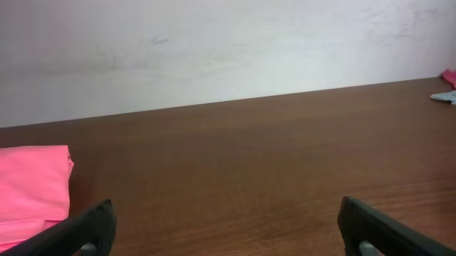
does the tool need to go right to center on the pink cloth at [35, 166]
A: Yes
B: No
B
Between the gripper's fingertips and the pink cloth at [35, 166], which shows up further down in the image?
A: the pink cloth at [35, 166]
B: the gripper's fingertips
B
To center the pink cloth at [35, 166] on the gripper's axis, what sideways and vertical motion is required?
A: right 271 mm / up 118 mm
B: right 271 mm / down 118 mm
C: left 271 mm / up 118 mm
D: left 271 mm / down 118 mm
D
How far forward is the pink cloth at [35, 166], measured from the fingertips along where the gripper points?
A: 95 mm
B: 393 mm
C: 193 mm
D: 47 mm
C
